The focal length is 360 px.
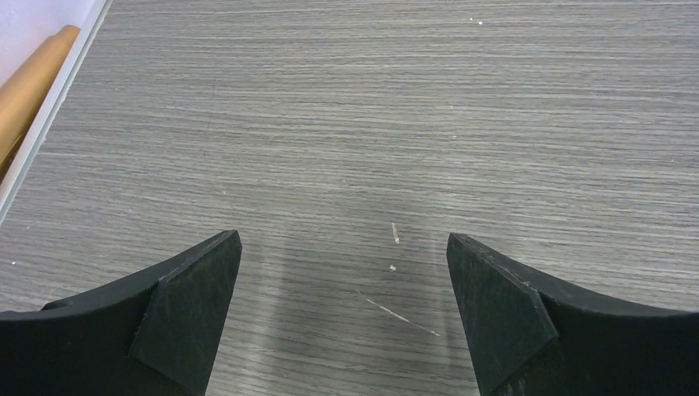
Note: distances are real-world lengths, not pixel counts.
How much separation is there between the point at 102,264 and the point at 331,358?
0.466 feet

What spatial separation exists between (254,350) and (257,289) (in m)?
0.028

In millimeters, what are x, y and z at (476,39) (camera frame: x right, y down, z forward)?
(79, -98, 218)

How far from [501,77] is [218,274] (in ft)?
0.602

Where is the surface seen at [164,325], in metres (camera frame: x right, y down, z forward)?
(-0.047, 0.032, 0.090)

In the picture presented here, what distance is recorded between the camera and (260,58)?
0.240 meters

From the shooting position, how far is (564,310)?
2.83 inches

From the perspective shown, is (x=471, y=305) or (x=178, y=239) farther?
(x=178, y=239)

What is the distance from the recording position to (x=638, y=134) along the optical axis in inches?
7.10

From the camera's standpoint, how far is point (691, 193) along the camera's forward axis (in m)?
0.166

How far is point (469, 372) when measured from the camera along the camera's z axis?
153 mm

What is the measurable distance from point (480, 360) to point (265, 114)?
178 millimetres

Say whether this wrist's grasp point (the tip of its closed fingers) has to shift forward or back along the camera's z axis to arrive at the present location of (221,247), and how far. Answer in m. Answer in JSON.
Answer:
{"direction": "back", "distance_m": 0.019}

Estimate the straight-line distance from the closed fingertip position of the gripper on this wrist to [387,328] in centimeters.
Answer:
4.9

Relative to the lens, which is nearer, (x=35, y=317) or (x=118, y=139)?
(x=35, y=317)

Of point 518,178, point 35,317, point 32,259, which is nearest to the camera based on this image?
point 35,317

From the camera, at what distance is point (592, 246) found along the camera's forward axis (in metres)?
0.164

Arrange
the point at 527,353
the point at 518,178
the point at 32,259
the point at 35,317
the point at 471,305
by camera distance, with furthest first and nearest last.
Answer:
the point at 32,259 > the point at 518,178 > the point at 471,305 > the point at 527,353 > the point at 35,317

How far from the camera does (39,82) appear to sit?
284 millimetres

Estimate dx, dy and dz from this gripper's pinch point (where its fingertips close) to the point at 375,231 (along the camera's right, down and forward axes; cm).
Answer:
(1.7, -0.2, 3.4)

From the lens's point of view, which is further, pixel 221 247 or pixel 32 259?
pixel 32 259

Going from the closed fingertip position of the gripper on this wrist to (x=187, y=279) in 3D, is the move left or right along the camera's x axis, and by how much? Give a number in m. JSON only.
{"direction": "left", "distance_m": 0.044}

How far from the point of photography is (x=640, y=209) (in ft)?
0.548

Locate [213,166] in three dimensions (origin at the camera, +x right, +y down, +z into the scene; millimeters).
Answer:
(-82, -20, 214)

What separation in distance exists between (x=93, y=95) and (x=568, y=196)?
0.311 m

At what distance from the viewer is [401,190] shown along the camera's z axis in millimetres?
189

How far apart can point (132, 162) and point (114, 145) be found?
0.069 feet
